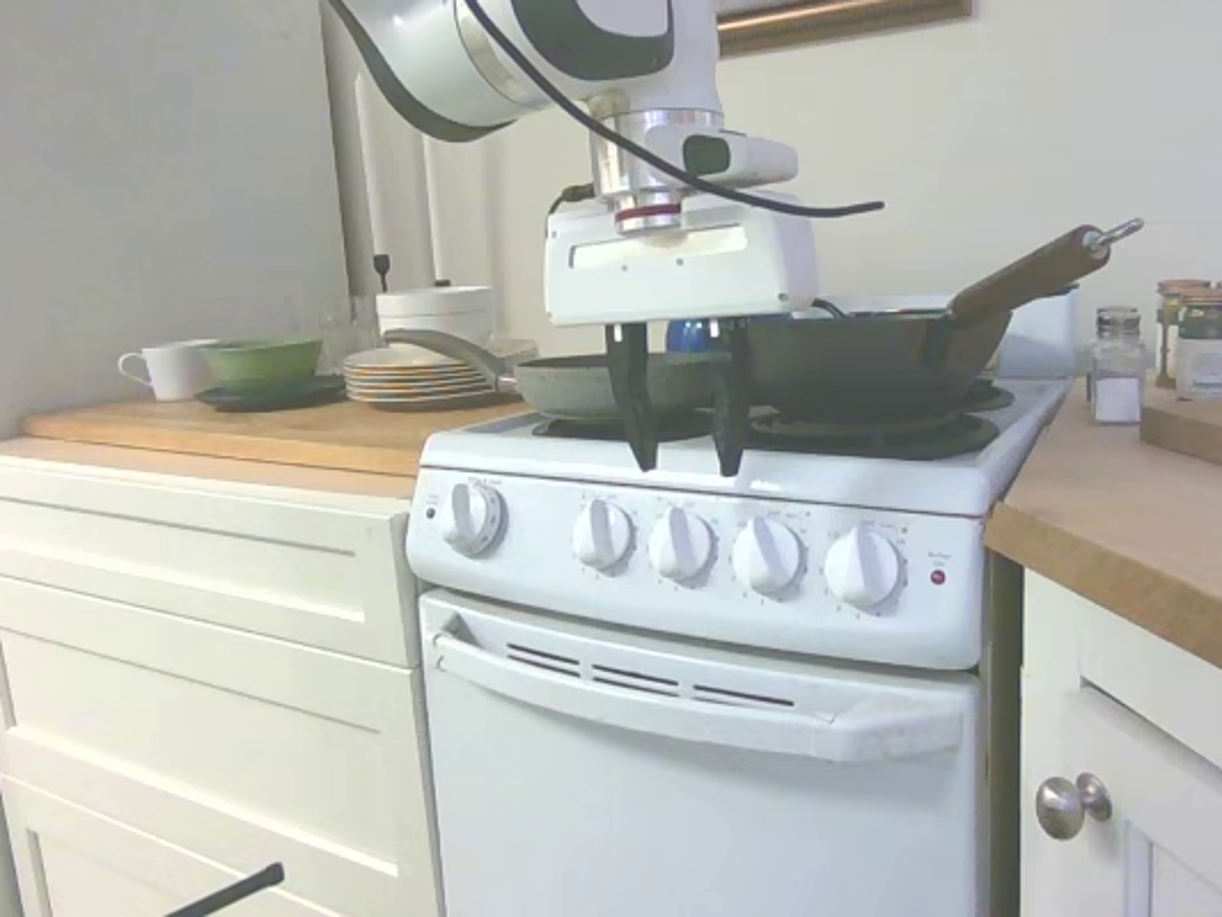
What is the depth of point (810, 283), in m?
0.532
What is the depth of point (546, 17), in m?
0.461
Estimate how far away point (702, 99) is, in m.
0.551
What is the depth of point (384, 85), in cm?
54.3
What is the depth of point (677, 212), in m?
0.556
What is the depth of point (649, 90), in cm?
53.7
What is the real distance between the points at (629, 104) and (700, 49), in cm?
5.7
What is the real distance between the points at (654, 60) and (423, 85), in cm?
13.6
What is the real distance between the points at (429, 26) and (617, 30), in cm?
10.8
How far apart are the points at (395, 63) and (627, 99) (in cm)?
13.5
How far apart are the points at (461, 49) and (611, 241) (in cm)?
15.3
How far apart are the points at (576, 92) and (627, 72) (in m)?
0.030
